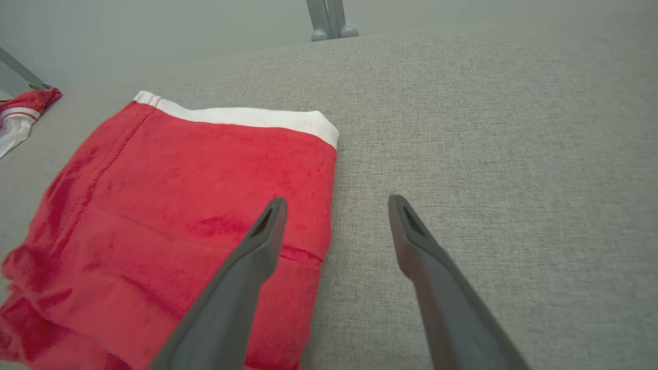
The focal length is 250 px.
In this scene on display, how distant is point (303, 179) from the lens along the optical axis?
155 mm

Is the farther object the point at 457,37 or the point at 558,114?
the point at 457,37

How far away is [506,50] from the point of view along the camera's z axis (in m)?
0.229

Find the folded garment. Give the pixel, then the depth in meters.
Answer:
[195, 205], 0.148 meters

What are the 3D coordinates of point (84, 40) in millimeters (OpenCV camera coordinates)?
(-666, -391, 651)

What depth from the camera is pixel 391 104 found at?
0.213 m

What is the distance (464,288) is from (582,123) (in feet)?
0.627

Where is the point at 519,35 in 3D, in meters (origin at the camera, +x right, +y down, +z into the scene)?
(0.185, -0.144, 0.238)

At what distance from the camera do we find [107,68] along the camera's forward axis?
2.380 ft

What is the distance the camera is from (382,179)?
0.577 ft

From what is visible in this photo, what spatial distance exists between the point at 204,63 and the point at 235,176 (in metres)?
0.256

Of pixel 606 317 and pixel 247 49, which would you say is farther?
pixel 247 49

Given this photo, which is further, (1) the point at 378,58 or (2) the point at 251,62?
(2) the point at 251,62

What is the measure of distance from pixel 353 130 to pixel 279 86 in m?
0.106

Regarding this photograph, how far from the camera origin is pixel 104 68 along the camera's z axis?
0.727 meters

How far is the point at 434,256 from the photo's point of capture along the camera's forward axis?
0.077 meters

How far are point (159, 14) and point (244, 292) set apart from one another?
2.498ft

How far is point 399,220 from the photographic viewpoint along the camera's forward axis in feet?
0.305
